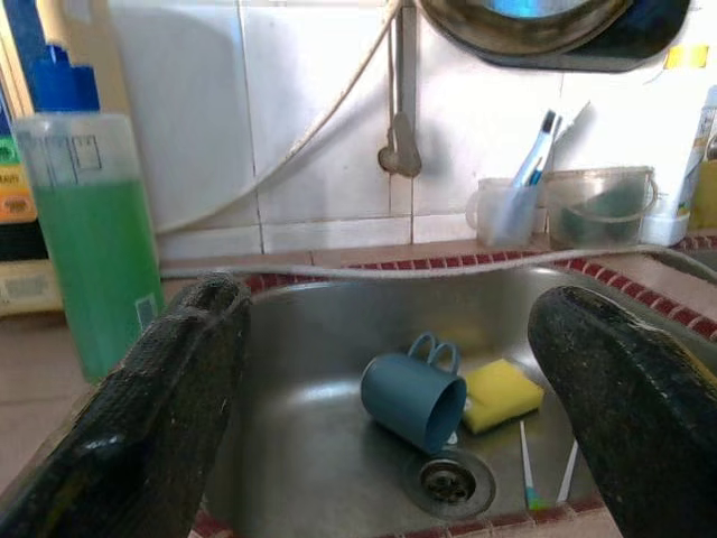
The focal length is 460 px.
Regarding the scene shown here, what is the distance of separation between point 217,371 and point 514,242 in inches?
20.33

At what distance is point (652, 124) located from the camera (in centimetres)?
52.3

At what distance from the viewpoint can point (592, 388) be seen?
3.23 inches

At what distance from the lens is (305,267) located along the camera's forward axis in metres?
0.491

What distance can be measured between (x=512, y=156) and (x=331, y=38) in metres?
0.266

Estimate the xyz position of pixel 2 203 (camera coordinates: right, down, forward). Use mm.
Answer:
(-258, -46, 326)

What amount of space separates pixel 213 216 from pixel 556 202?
0.400m

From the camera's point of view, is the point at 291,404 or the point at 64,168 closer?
the point at 64,168

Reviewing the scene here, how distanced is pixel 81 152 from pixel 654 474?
0.289 m

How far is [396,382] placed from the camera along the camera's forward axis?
1.501 ft

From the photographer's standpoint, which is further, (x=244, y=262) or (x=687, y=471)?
(x=244, y=262)

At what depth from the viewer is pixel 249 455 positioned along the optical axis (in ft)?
1.370

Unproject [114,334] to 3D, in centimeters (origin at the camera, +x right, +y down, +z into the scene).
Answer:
(-15.7, 4.4, 28.9)

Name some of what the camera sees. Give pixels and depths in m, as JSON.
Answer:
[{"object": "drain", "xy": [453, 480], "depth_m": 0.427}, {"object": "yellow sponge", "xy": [502, 392], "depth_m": 0.501}, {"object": "blue mug", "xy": [415, 395], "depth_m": 0.440}]

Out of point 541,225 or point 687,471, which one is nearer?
point 687,471

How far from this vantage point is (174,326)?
2.88 inches

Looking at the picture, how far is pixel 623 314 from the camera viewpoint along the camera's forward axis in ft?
0.270

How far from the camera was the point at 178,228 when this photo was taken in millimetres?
523
